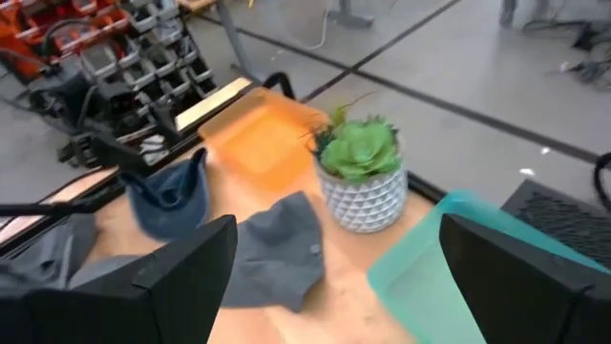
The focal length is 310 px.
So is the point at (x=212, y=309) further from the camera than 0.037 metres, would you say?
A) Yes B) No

A) Yes

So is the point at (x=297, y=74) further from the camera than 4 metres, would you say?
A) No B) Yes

A) No

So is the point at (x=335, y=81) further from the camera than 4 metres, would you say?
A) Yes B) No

B) No

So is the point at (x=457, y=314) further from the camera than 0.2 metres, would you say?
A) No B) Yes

B) Yes

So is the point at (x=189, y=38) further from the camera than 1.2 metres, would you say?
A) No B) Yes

B) Yes

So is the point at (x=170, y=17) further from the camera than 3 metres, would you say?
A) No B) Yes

A) No

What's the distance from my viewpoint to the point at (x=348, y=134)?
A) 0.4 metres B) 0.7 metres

A) 0.4 metres

